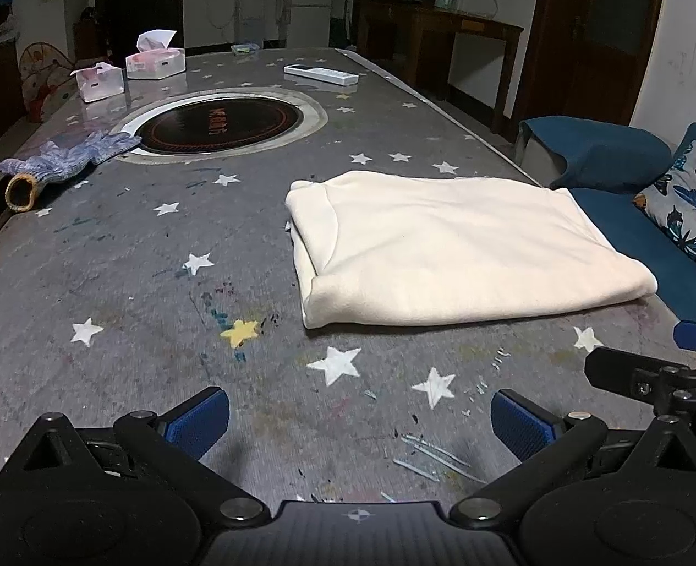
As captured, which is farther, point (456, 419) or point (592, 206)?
point (592, 206)

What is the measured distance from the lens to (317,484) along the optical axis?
0.554 ft

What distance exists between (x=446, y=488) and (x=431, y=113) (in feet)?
1.827

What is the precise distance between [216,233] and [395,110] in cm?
39.3

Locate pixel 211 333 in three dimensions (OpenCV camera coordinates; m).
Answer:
(-0.081, 0.030, 0.231)

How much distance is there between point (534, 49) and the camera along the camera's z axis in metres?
1.969

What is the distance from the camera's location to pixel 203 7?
12.152 ft

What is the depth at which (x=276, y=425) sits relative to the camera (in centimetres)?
19.1

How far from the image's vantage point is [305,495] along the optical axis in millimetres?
165

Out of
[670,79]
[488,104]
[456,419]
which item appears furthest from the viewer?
[488,104]

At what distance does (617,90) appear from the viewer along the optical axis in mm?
1587

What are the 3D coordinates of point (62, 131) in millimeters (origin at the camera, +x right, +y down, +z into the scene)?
(-463, -247, 511)

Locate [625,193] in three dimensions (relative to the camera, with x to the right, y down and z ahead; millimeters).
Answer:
(981, -325, 1187)

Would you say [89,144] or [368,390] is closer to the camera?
[368,390]

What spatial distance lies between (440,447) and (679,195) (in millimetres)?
1440

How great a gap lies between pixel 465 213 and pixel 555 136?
3.408ft

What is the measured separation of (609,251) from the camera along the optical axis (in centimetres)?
28.4

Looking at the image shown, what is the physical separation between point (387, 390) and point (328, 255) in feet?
0.301

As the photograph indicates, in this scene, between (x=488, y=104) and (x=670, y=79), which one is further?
(x=488, y=104)

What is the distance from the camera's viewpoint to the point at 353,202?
30.5cm

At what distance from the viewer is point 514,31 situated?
6.620 feet

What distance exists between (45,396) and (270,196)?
0.808 feet

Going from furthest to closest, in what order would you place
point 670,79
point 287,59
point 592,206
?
point 670,79
point 592,206
point 287,59
